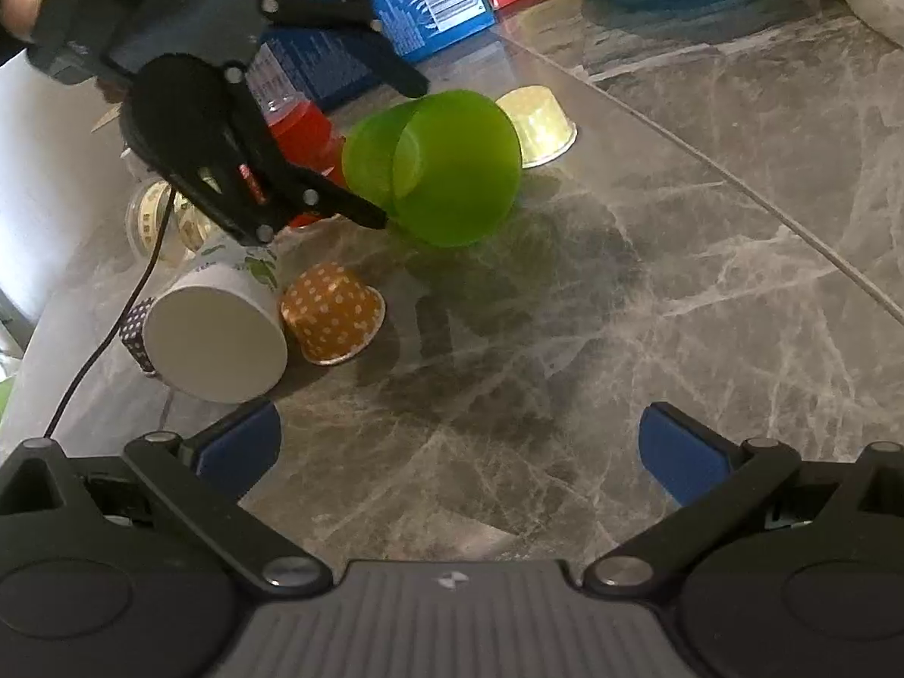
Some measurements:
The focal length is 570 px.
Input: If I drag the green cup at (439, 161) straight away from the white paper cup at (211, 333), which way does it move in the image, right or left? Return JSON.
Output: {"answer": "right"}
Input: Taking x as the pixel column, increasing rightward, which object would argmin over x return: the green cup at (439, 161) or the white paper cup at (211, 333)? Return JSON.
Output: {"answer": "the white paper cup"}
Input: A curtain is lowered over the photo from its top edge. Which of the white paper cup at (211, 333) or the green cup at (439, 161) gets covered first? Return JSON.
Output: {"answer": "the green cup"}
